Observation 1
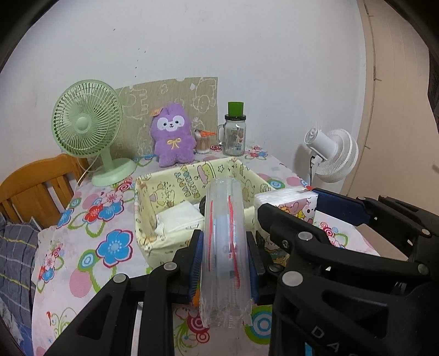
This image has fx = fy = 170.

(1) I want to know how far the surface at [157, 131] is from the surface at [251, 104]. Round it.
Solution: Around 0.40 meters
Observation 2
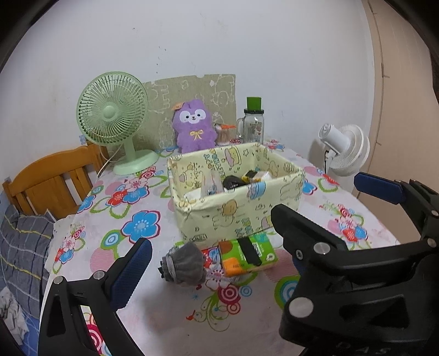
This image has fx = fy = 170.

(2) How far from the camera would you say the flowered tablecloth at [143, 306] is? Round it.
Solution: Around 0.17 meters
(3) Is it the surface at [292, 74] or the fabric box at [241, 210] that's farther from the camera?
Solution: The surface at [292, 74]
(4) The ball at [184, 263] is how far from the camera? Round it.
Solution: Around 0.19 meters
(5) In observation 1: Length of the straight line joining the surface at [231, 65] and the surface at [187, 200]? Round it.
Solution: Around 0.55 meters
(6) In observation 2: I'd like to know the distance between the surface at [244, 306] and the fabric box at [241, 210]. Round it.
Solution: Around 0.13 meters
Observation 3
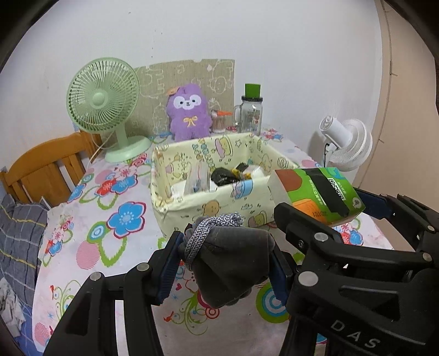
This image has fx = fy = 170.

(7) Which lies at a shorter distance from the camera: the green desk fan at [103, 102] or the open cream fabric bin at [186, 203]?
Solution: The open cream fabric bin
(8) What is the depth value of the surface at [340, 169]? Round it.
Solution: Around 0.66 meters
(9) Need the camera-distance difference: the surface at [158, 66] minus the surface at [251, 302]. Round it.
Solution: Around 0.28 meters
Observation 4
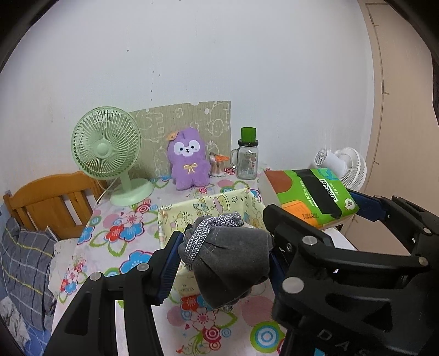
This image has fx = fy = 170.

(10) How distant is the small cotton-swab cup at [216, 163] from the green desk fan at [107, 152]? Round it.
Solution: Around 0.38 meters
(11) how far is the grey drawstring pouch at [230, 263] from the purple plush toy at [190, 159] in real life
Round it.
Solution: Around 0.50 meters
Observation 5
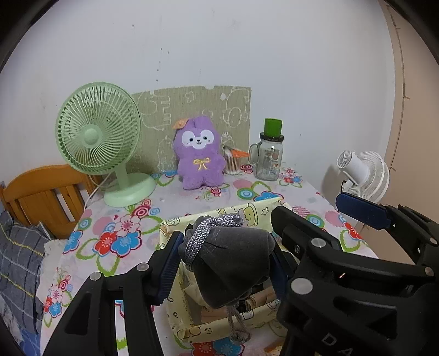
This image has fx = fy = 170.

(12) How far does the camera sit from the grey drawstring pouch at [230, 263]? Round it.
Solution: Around 0.08 meters
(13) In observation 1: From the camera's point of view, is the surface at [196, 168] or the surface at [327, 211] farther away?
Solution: The surface at [196, 168]
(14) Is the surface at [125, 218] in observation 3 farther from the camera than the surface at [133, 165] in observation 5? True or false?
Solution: False
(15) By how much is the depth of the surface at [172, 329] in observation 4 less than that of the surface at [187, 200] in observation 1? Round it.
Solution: 0.14 meters
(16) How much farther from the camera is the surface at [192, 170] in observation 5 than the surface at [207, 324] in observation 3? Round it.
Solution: 0.30 meters
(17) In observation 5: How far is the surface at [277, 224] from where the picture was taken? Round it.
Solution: Around 0.10 meters
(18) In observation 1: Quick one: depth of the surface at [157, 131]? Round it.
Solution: Around 0.50 meters
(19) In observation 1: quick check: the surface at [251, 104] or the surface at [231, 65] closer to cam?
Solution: The surface at [231, 65]
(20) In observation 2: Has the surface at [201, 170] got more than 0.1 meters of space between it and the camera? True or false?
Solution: True
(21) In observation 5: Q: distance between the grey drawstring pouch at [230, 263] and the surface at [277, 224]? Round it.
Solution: Around 0.04 meters
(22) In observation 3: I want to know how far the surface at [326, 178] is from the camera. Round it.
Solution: Around 0.12 meters
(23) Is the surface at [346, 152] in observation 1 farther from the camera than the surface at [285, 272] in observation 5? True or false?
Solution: True
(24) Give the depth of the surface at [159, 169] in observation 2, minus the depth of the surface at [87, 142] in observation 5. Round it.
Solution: 0.24 meters
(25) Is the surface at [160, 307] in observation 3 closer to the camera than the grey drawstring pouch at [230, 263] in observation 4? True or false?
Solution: False
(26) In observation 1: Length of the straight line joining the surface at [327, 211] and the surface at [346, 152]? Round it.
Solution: Around 0.70 meters
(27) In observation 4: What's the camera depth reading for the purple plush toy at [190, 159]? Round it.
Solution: Around 0.55 meters
